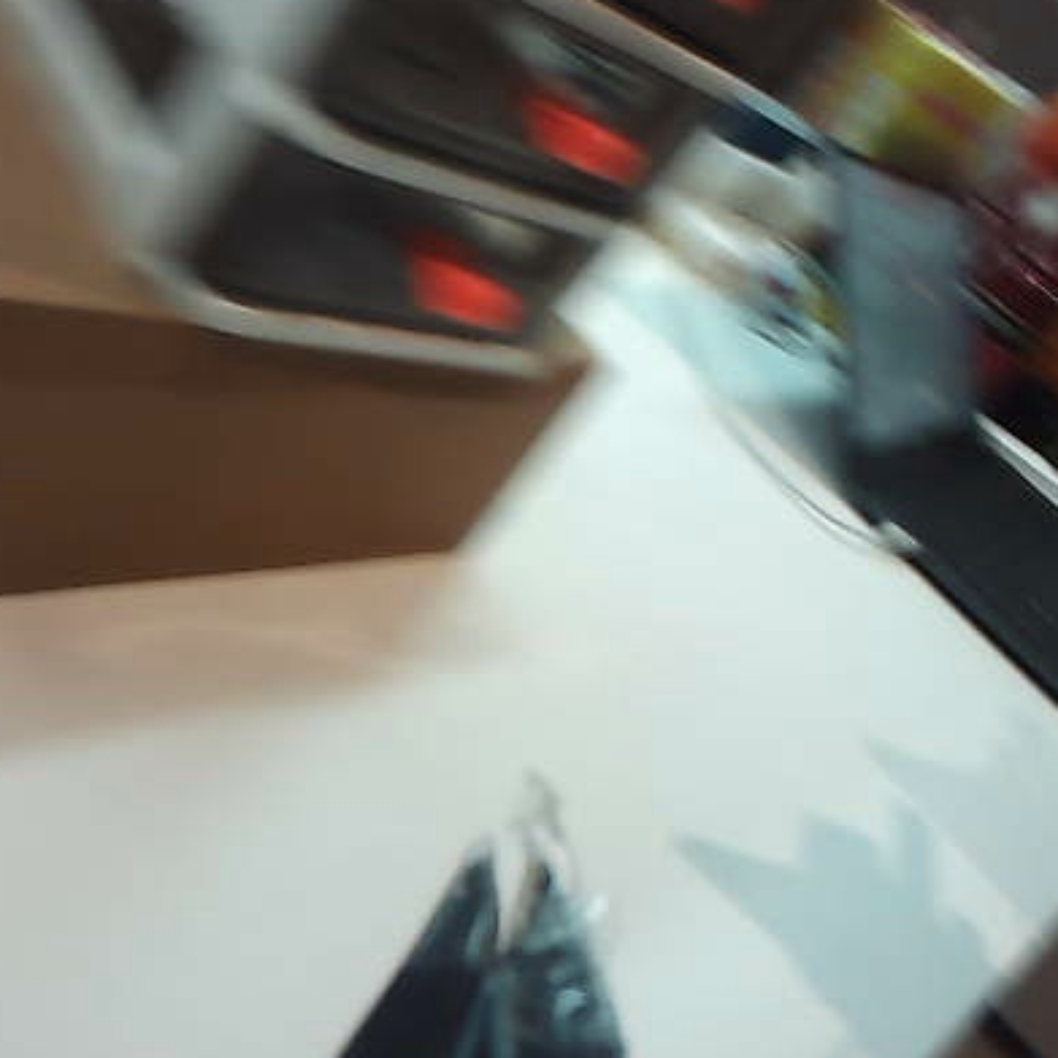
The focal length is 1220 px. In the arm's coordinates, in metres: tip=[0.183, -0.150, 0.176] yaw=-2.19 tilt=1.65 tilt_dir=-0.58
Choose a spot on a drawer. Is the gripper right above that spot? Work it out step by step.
Drawer: pixel (423, 90)
Going straight down, the gripper lands: below the image
Error right in the image ≈ -0.047 m
Error up in the image ≈ 0.213 m
Image right, in the arm's axes = (cos(yaw), sin(yaw)) = (cos(-2.19), sin(-2.19)) = (-0.580, -0.814)
Image up, in the arm's axes = (-sin(yaw), cos(yaw)) = (0.814, -0.580)
Move = error right · image right + error up · image up = -0.047 · (-0.580, -0.814) + 0.213 · (0.814, -0.580) = (0.201, -0.085) m
Goal = tip + move = (0.183, -0.150) + (0.201, -0.085) = (0.384, -0.235) m
Distance to move = √(0.201² + (-0.085)²) = 0.218 m
Lined up (within 0.02 m)? 0.218 ≥ 0.02, so no
